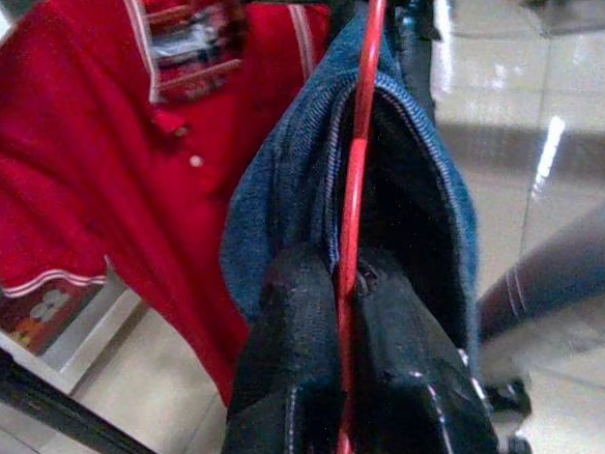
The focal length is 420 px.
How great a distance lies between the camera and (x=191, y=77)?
15.58 inches

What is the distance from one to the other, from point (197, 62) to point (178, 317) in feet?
1.07

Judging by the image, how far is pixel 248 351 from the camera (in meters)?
0.07

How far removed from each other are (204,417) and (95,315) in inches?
13.93

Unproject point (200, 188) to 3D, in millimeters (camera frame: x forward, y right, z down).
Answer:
(447, -110, -42)

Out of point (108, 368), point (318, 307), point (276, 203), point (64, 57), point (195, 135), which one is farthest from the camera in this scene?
point (108, 368)

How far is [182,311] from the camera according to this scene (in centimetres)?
53.0

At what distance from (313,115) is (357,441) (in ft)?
0.22

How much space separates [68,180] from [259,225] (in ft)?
1.09

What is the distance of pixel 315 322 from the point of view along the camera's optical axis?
0.216 ft

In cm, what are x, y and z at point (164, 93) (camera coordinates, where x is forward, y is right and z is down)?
(38.7, -13.0, -12.5)

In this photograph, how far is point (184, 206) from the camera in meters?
0.45

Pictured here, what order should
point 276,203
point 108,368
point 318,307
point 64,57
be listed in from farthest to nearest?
point 108,368
point 64,57
point 276,203
point 318,307

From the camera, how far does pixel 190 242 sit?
0.47 m

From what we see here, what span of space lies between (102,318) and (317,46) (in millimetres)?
841

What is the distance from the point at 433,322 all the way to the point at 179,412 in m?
0.97

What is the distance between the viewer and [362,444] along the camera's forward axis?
0.07m

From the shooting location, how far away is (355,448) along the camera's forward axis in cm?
6.6

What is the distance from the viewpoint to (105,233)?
1.449 feet

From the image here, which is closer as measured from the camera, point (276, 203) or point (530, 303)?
point (276, 203)

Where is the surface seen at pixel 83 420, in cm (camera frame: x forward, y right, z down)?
(34.9, -18.9, 16.7)

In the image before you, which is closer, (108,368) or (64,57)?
(64,57)
